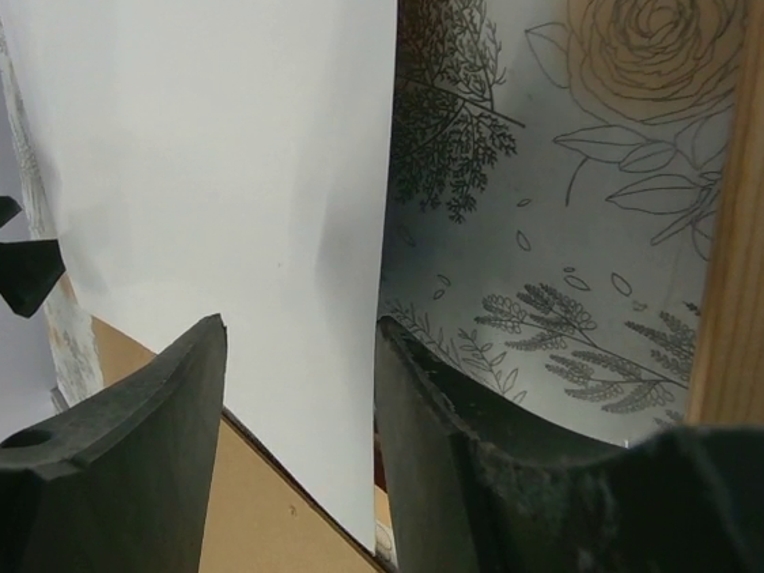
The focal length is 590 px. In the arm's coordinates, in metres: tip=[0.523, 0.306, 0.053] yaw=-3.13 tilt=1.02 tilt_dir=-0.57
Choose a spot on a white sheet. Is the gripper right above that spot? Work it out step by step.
White sheet: at (200, 31)
Spot straight below the gripper: (425, 278)
Gap right in the picture: about -0.124 m
Gap up in the picture: about 0.066 m
Picture right, in the arm's axes = (cos(yaw), sin(yaw)) = (cos(-3.13), sin(-3.13)) = (-1.000, -0.012)
Picture up, in the arm's axes = (-sin(yaw), cos(yaw)) = (0.012, -1.000)
Move = gap right * picture right + gap up * picture up = -0.124 * (-1.000, -0.012) + 0.066 * (0.012, -1.000) = (0.125, -0.065) m
New position = tip + move = (0.523, 0.306) + (0.125, -0.065) = (0.648, 0.241) m
Distance to move = sqrt(0.125^2 + (-0.065)^2) = 0.141 m
Lined up (within 0.02 m)? 0.141 >= 0.02, so no
